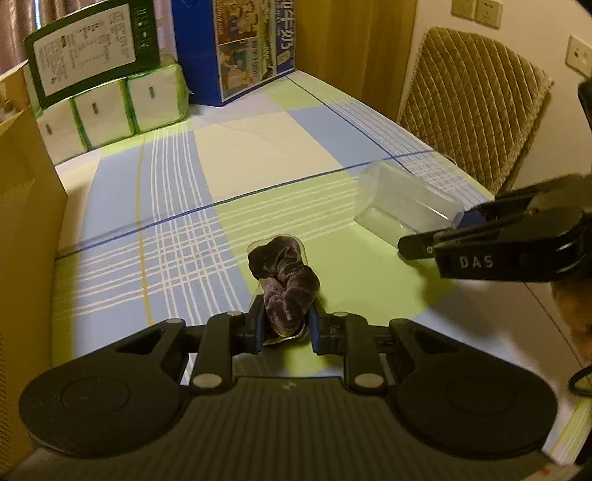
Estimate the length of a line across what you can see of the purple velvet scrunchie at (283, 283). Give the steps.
Actual size ~ 3.0 cm
Opposite edges: (263, 293), (318, 278)
Apparent size = sqrt((318 - 263)**2 + (293 - 278)**2) = 57 px
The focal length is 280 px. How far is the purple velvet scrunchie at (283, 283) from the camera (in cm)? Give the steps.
Distance from the camera = focal length * actual size / apparent size = 280 * 3.0 / 57 = 14.7 cm
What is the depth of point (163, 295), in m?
0.186
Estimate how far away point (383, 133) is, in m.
0.369
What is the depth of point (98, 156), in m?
0.326
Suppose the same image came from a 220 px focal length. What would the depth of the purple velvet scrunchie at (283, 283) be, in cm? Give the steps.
Distance from the camera = focal length * actual size / apparent size = 220 * 3.0 / 57 = 11.6 cm
